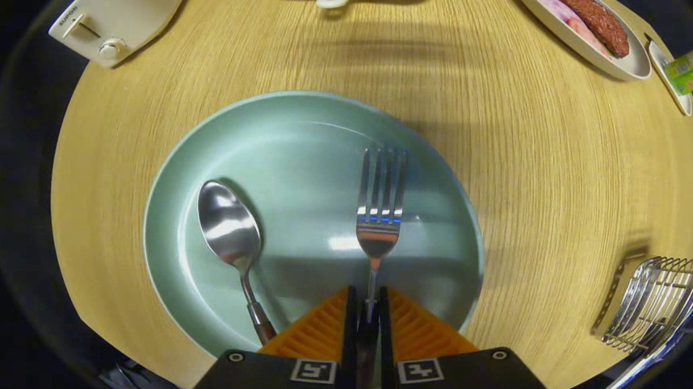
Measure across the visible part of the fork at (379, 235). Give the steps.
Real size ~ 2.4 cm
Opposite edges: (356, 234), (398, 237)
Size in the image = sqrt((398 - 356)**2 + (237 - 234)**2) = 42 px
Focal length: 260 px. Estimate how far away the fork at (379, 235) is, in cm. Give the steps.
Depth = focal length * real size / size in the image = 260 * 2.4 / 42 = 14.9 cm
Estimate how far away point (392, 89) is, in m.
0.18
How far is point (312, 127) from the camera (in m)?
0.16
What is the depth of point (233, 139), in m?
0.16
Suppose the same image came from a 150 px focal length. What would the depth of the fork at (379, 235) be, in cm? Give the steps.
Depth = focal length * real size / size in the image = 150 * 2.4 / 42 = 8.6 cm
